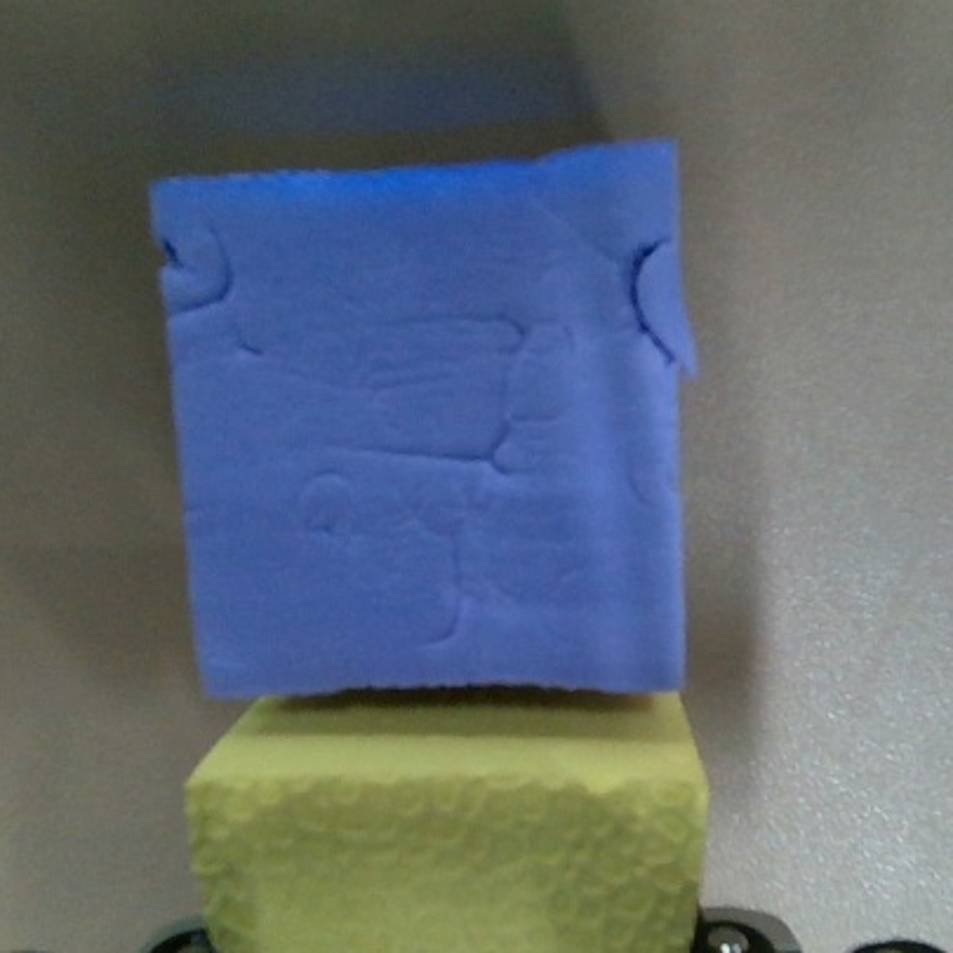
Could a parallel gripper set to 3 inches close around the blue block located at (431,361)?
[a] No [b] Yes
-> [b]
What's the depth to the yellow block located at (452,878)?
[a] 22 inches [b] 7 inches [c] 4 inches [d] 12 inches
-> [c]
